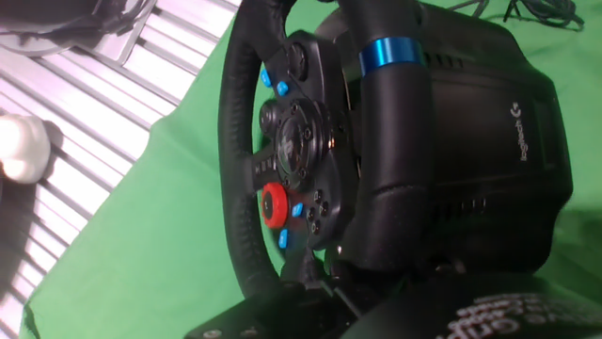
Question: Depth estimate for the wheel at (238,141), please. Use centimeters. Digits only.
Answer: 32.2

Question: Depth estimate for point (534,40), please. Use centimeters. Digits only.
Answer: 42.7

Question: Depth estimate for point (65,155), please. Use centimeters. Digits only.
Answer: 56.3

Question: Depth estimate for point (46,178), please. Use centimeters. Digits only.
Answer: 56.6

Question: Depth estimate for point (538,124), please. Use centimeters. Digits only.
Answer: 29.3

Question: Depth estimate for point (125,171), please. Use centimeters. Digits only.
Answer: 53.5

